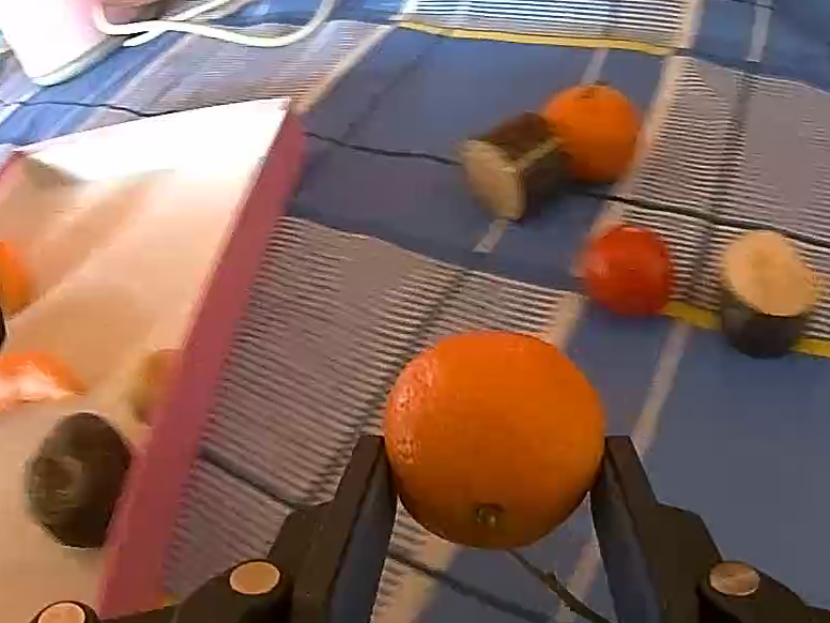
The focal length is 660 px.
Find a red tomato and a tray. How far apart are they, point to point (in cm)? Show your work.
Red tomato: pixel (627, 268), depth ≈ 20.3 cm
Tray: pixel (228, 302), depth ≈ 21.9 cm
Gap across the image ≈ 13.6 cm
Depth gap = 21.9 - 20.3 = 1.6 cm
Straight-line distance = sqrt(gap across the image^2 + depth gap^2) = sqrt(13.6^2 + 1.6^2) = 13.7 cm
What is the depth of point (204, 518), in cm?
17.7
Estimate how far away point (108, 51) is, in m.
0.46
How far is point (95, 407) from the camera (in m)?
0.21
